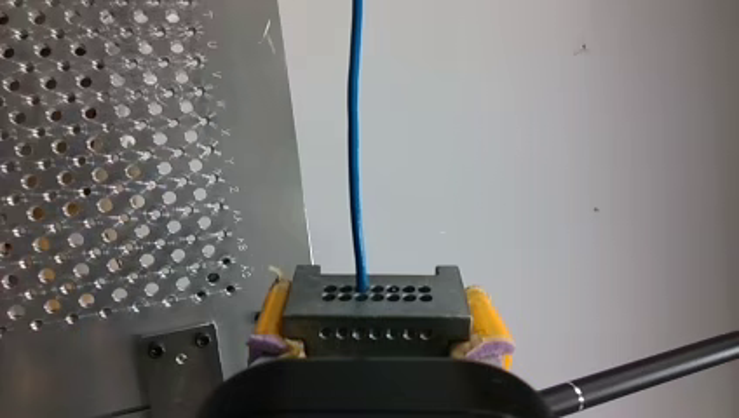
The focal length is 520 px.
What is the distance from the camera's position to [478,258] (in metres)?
1.22

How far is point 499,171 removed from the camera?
122.2cm

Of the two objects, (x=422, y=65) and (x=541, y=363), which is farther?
(x=541, y=363)

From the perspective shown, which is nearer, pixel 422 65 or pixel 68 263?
pixel 68 263

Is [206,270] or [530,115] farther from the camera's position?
[530,115]

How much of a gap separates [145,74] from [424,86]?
861 mm

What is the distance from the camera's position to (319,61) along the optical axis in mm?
1026

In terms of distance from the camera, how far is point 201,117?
0.36 metres

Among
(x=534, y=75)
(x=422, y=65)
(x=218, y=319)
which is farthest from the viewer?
(x=534, y=75)

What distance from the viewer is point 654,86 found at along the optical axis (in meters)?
1.37

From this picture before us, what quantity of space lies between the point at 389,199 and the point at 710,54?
102.5 cm

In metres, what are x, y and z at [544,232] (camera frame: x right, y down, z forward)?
(0.420, 0.021, 1.276)

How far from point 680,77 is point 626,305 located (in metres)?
0.62

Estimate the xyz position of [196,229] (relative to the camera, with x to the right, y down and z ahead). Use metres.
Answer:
(-0.122, 0.004, 0.366)

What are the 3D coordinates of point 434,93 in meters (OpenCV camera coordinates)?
(0.139, -0.288, 1.154)

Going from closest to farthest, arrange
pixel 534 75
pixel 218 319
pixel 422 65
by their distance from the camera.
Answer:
pixel 218 319
pixel 422 65
pixel 534 75

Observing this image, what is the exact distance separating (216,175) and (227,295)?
0.09 m

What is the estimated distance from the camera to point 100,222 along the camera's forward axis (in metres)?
0.34

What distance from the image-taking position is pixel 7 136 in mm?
325

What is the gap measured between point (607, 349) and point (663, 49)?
31.31 inches

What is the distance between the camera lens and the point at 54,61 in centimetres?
33.1

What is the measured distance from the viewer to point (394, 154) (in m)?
1.13

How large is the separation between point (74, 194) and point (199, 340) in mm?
126
